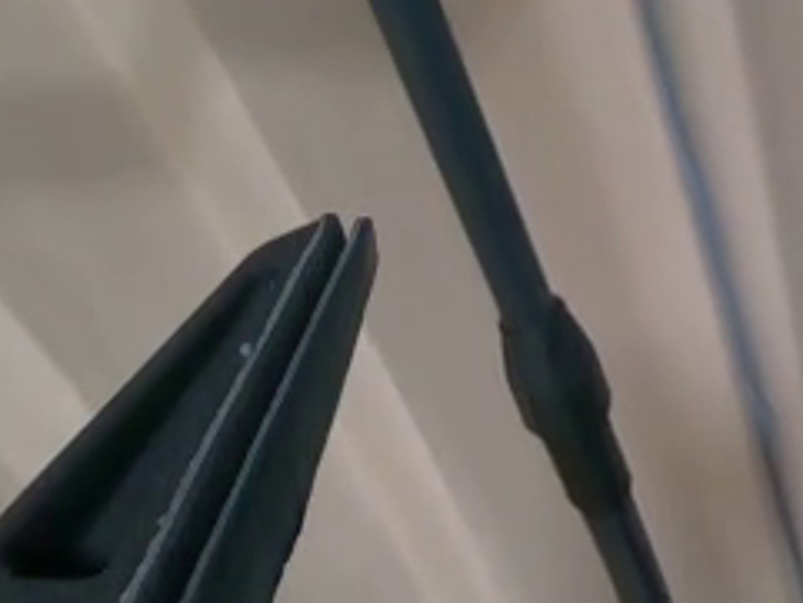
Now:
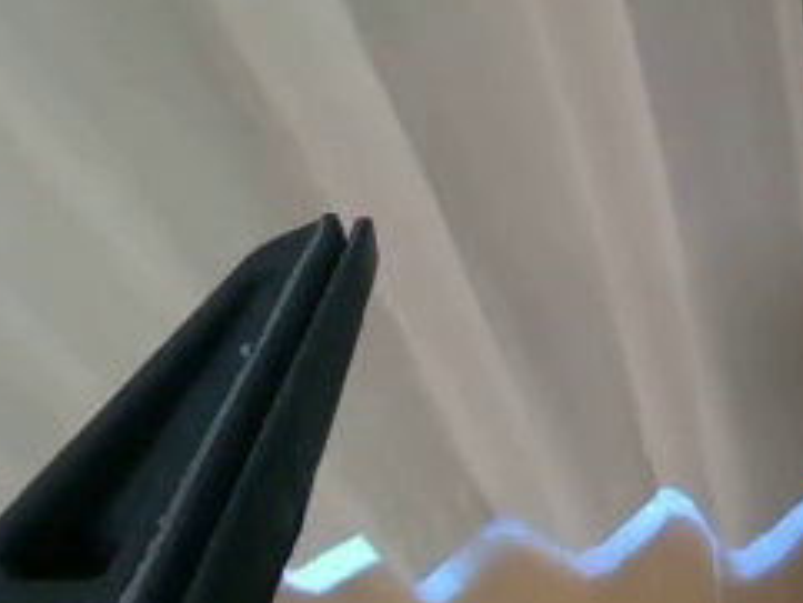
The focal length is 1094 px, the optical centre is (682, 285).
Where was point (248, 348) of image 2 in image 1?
on the gripper
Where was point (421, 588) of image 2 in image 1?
out of view
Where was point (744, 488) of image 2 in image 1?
out of view
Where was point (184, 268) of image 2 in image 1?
out of view
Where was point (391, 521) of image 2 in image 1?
out of view
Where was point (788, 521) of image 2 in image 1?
out of view
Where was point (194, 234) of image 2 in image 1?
out of view
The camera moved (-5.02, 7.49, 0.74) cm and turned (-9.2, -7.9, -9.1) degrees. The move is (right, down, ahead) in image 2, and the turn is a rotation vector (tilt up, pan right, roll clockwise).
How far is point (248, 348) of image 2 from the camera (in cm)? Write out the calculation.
Match in image 1: it moves with the camera, so can't triangulate
Depth by eye ≈ 12.4 cm
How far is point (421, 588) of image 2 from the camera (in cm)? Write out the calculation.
Match in image 1: out of view, so can't triangulate
Depth by eye ≈ 113.3 cm
